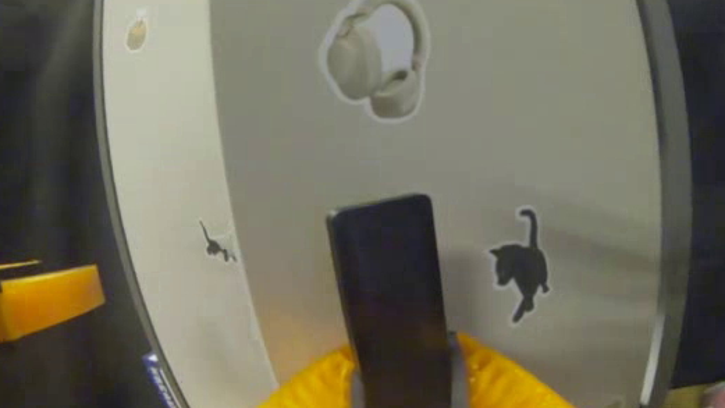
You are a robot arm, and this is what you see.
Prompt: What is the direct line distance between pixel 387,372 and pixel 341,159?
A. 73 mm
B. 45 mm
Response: A. 73 mm

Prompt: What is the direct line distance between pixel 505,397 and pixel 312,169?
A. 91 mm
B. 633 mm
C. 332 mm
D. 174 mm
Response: A. 91 mm

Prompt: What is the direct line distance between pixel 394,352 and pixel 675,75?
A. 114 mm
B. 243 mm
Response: B. 243 mm

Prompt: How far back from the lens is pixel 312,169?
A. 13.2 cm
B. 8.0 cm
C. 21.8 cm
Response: A. 13.2 cm

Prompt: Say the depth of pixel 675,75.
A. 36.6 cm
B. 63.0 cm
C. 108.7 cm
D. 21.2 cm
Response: D. 21.2 cm

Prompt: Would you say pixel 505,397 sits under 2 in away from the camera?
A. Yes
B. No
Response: B. No

